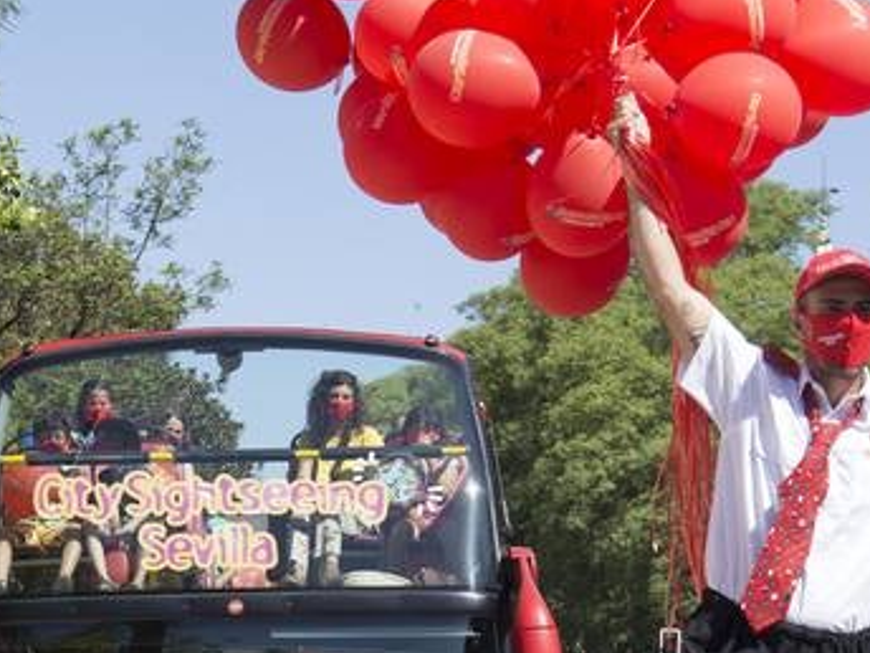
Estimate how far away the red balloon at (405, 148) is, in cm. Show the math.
Endpoints: (342, 92), (433, 197)
Physical size ≈ 29.9 cm
Size in the image = sqrt((433 - 342)^2 + (197 - 92)^2) = 139 px
Focal length ≈ 3470 px
Distance = focal length * physical size / size in the image = 3470 * 29.9 / 139 = 746.4 cm
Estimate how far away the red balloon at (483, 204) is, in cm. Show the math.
Endpoints: (422, 211), (527, 211)
Physical size ≈ 22.5 cm
Size in the image = 527 - 422 = 105 px
Distance = focal length * physical size / size in the image = 3470 * 22.5 / 105 = 743.6 cm
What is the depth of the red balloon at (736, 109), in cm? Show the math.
Endpoints: (670, 119), (803, 119)
Physical size ≈ 27.0 cm
Size in the image = 803 - 670 = 133 px
Distance = focal length * physical size / size in the image = 3470 * 27.0 / 133 = 704.4 cm
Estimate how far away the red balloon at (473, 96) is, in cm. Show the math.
Endpoints: (405, 88), (541, 88)
Physical size ≈ 27.8 cm
Size in the image = 541 - 405 = 136 px
Distance = focal length * physical size / size in the image = 3470 * 27.8 / 136 = 709.3 cm
